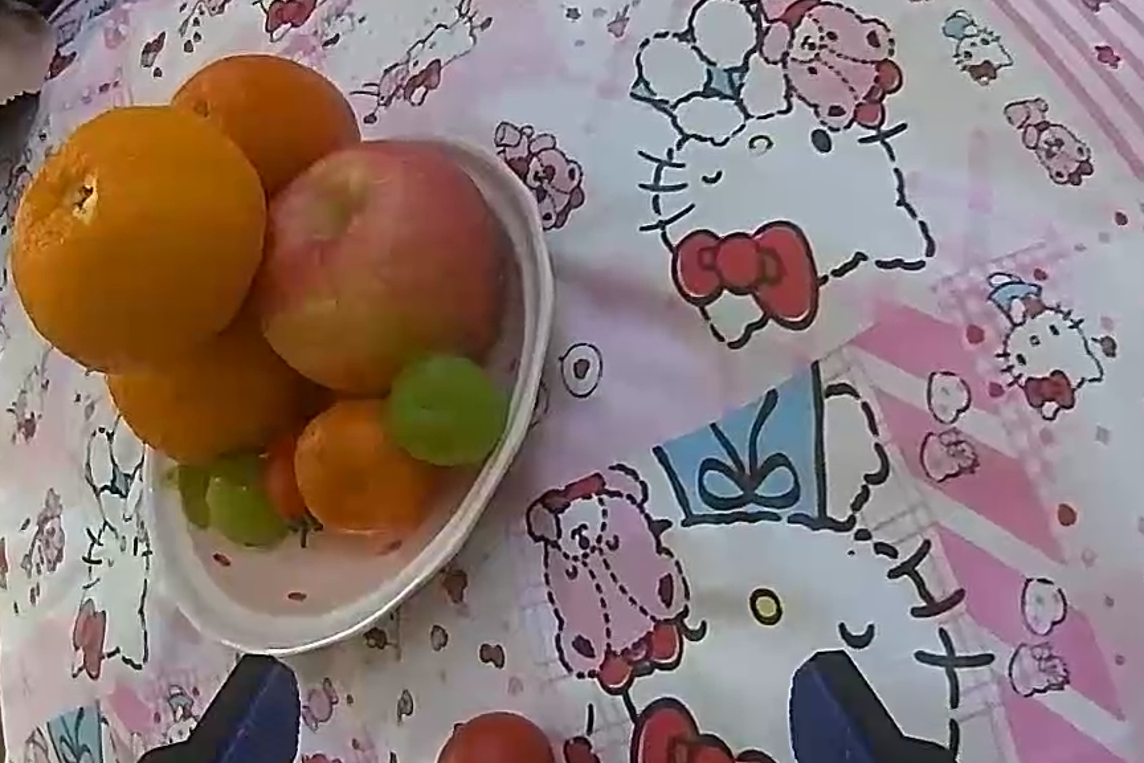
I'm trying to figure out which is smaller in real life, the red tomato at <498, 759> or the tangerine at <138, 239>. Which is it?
red tomato
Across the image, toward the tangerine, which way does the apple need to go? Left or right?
left
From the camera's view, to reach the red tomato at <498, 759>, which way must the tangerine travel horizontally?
right
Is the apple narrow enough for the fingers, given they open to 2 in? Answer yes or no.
No.
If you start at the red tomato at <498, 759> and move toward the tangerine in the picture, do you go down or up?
up
